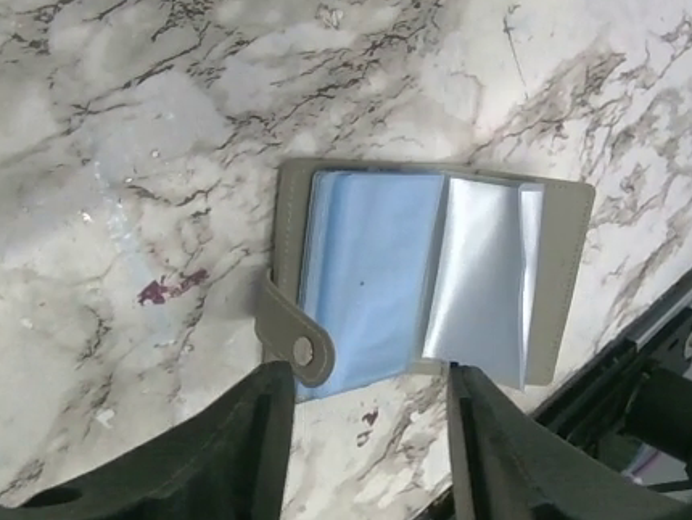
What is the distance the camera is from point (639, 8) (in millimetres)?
351

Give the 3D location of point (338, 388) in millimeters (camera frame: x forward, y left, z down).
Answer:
(270, 3, 56)

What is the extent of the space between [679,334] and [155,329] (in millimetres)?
459

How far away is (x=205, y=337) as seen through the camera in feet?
0.780

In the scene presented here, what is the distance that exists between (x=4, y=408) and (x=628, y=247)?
0.384m

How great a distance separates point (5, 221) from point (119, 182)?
0.110ft

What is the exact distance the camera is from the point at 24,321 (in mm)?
197

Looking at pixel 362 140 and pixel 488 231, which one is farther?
pixel 488 231

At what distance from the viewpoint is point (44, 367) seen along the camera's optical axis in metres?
0.204

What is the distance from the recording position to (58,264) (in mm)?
198

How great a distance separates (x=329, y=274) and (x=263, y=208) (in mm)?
36

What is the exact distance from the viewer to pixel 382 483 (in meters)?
0.332

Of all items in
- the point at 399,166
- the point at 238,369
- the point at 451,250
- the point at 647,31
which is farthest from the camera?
the point at 647,31

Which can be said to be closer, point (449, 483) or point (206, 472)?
point (206, 472)

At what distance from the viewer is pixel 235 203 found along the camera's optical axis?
230mm

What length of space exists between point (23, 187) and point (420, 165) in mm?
157

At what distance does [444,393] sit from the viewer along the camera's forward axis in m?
0.343

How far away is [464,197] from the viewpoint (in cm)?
29.2

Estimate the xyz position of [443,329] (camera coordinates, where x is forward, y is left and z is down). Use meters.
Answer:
(0.313, -0.049, 0.035)

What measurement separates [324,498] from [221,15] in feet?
0.722

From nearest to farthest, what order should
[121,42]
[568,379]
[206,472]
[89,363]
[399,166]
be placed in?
[206,472], [121,42], [89,363], [399,166], [568,379]

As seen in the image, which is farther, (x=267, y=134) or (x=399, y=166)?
(x=399, y=166)

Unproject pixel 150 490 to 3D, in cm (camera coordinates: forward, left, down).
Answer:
(7.6, 2.3, 2.8)
